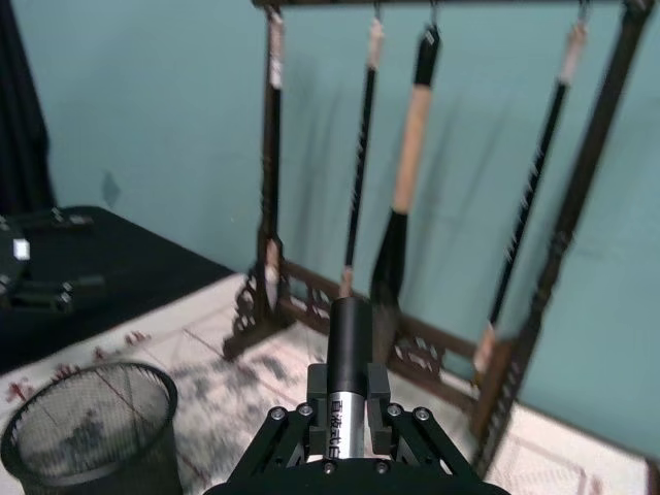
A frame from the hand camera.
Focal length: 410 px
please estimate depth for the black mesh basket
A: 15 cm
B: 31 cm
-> B: 31 cm
